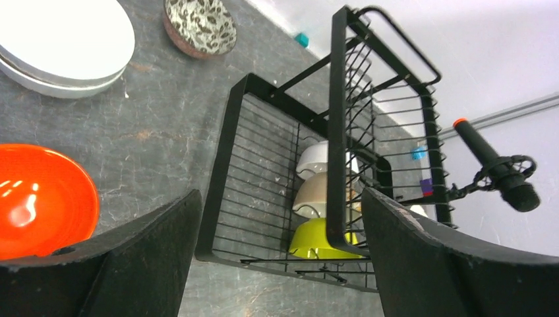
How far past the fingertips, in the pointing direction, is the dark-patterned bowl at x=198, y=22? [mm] 392 millimetres more.
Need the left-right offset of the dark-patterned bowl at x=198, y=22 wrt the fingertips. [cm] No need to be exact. Best guess: 14 centimetres to the left.
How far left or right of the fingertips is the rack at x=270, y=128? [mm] 21 millimetres to the left, more or less.
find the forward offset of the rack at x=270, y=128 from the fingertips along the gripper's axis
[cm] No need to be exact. 30 centimetres more.
